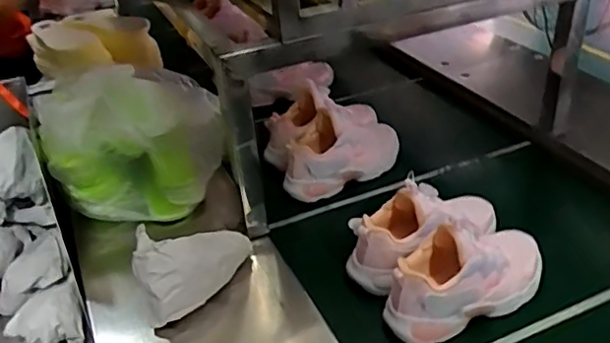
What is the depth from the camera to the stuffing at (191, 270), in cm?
67.6
